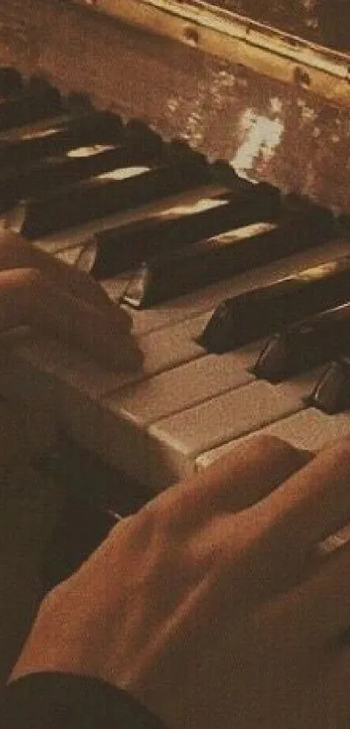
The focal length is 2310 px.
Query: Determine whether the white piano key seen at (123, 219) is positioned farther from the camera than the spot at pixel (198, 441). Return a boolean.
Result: True
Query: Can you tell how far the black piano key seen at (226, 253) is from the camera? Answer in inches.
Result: Close to 34.5 inches.
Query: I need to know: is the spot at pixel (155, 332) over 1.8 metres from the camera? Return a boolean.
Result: False
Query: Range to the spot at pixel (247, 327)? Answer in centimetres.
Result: 82.9 centimetres or so.
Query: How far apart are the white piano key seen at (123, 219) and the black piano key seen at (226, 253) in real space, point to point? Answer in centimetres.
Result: Somewhere around 6.6 centimetres.
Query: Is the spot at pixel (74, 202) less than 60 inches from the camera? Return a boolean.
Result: True
